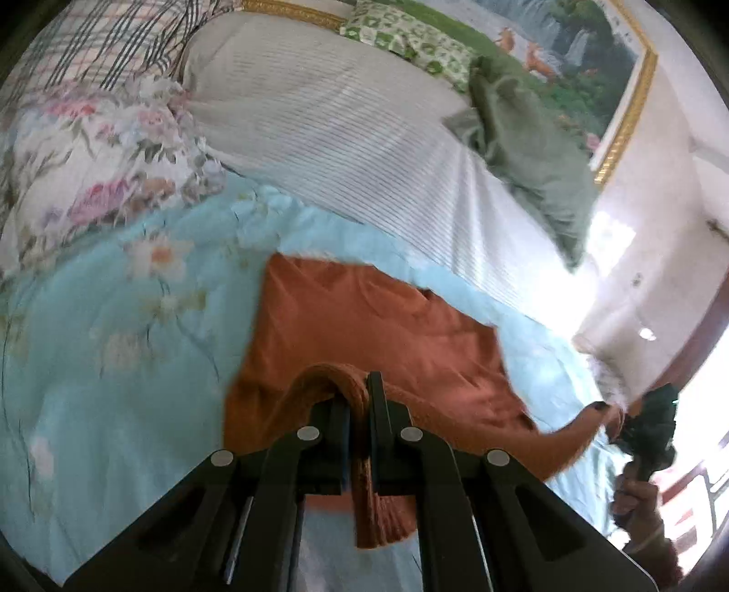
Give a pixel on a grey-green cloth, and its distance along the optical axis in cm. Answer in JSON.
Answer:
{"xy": [523, 132], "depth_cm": 47.1}

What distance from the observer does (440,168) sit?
1.701 feet

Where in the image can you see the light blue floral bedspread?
[114,364]

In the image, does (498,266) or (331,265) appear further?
(498,266)

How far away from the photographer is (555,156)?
1.630 feet

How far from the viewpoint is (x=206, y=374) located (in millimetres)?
245

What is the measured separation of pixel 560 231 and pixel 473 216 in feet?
1.122

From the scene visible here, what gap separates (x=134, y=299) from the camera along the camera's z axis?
0.247 meters

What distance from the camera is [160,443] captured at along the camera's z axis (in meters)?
0.171

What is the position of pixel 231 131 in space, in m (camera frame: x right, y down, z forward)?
(-0.259, -0.358, 0.453)

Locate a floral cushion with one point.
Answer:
(91,150)

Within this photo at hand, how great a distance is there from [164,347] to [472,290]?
0.663 metres

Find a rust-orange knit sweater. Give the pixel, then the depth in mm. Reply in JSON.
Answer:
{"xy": [364, 318], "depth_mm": 400}

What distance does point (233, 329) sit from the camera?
30.1 cm

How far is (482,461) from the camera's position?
66 mm

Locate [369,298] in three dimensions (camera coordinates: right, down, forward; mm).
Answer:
(17, -13, 441)

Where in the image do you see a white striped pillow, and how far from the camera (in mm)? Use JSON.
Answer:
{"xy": [342, 114], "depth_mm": 447}

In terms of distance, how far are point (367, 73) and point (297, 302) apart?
46.7 centimetres

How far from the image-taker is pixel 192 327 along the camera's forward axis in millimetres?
272

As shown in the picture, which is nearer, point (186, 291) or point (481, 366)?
point (186, 291)

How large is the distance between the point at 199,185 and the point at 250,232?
0.163m

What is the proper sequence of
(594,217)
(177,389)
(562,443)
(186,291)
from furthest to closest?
(594,217) > (186,291) > (177,389) > (562,443)
